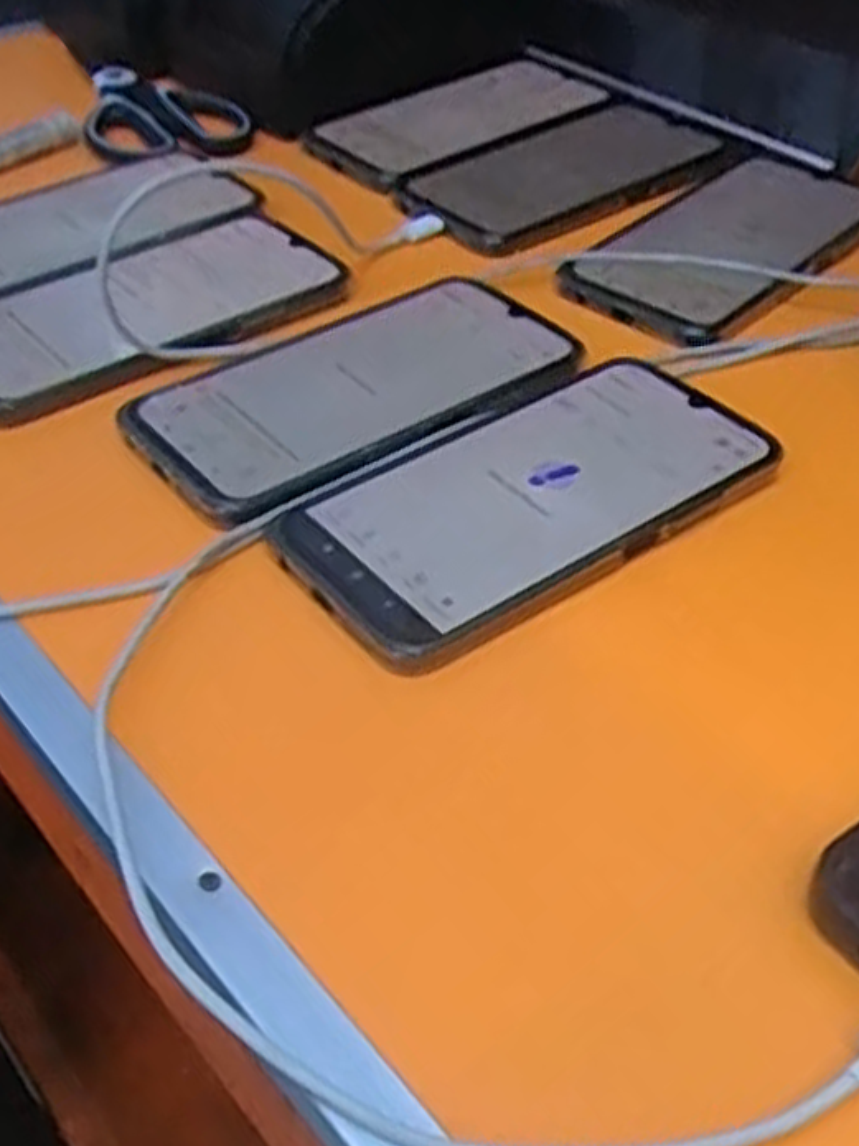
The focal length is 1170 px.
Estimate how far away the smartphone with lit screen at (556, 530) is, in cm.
39.0
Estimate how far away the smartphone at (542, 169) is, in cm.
57.6
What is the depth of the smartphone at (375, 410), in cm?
44.0
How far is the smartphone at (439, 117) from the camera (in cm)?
62.5
